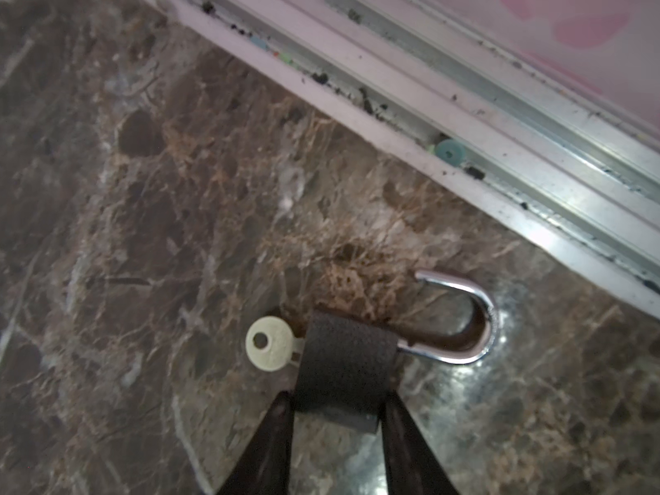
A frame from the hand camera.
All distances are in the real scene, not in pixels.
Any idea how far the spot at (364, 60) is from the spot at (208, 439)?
approx. 5.8 in

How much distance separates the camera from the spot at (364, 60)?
approx. 4.1 in

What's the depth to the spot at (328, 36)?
approx. 4.1 in

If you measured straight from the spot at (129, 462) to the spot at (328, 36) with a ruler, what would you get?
approx. 6.9 in

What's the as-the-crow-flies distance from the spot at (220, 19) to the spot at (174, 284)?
approx. 4.1 in

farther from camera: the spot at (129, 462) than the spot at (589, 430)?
yes

